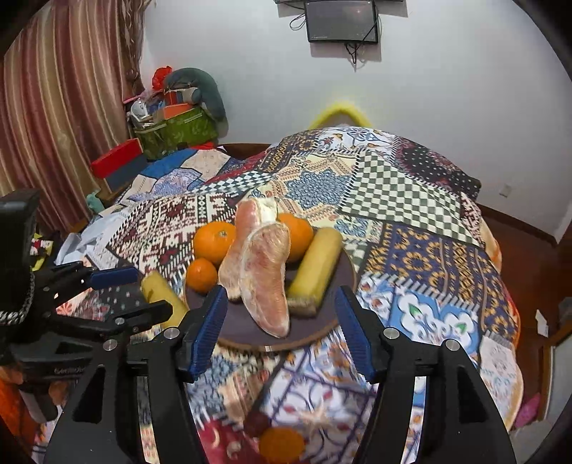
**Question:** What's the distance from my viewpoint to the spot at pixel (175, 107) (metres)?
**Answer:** 1.230 m

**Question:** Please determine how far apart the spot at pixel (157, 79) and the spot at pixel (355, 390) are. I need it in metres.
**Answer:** 2.255 m

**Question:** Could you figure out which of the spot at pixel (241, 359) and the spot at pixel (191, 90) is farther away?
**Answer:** The spot at pixel (191, 90)

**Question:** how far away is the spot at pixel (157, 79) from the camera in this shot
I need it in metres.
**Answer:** 1.359 m

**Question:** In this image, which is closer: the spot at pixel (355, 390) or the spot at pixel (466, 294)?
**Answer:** The spot at pixel (355, 390)

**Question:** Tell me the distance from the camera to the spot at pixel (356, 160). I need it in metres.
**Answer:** 0.440 m

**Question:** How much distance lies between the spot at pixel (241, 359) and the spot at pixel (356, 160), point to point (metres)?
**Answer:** 0.431 m

